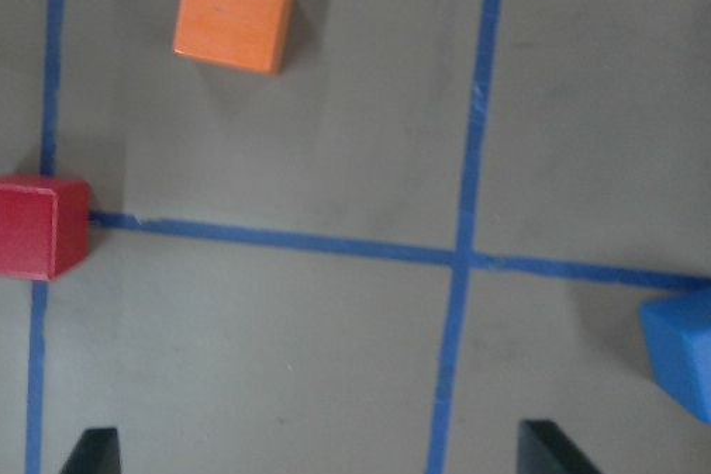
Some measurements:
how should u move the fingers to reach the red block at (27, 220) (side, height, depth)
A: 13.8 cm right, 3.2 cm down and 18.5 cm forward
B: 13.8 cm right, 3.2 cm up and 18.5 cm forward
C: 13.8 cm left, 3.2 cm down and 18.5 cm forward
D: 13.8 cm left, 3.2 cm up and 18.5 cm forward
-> D
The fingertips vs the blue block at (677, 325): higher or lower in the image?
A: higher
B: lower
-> B
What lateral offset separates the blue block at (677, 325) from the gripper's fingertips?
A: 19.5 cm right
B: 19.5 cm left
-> A
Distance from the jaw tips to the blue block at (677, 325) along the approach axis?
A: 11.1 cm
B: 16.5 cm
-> B
